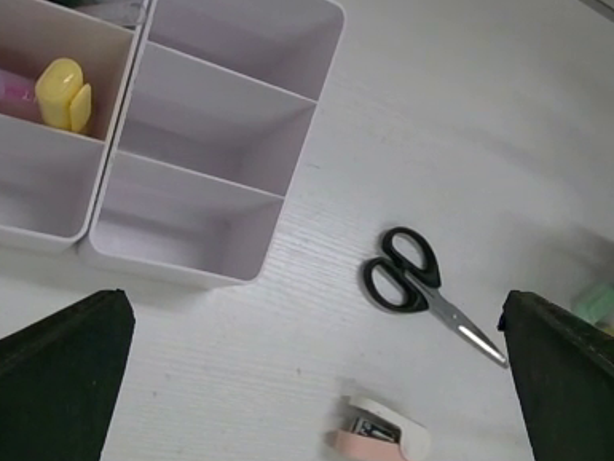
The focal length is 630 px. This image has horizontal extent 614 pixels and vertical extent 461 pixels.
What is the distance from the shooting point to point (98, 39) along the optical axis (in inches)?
12.05

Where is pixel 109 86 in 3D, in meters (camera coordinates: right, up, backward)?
(-0.101, 0.074, -0.326)

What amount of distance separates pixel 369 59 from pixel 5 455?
0.44 metres

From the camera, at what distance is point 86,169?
339 millimetres

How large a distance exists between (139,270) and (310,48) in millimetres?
160

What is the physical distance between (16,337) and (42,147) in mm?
231

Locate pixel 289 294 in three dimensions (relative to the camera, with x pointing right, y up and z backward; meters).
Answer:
(-0.012, -0.044, -0.436)

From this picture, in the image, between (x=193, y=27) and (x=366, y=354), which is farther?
(x=366, y=354)

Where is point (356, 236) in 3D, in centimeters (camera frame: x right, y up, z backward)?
(3.7, -0.5, -46.6)

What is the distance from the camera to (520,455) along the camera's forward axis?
0.50m

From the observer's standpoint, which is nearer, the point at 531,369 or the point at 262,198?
the point at 531,369

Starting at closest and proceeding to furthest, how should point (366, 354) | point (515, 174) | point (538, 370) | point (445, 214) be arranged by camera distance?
point (538, 370), point (366, 354), point (445, 214), point (515, 174)

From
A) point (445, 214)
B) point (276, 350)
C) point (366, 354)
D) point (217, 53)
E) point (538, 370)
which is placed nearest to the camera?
point (538, 370)

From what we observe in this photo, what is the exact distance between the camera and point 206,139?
16.07 inches

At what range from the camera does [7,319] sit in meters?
0.36

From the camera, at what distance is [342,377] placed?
0.44 meters

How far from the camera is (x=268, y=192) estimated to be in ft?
1.20

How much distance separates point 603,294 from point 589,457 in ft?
1.66

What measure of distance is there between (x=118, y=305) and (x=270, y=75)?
27.2 cm

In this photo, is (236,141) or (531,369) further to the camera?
(236,141)

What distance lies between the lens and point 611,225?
23.22 inches

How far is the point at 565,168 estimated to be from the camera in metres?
0.57

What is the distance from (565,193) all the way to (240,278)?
0.35 metres
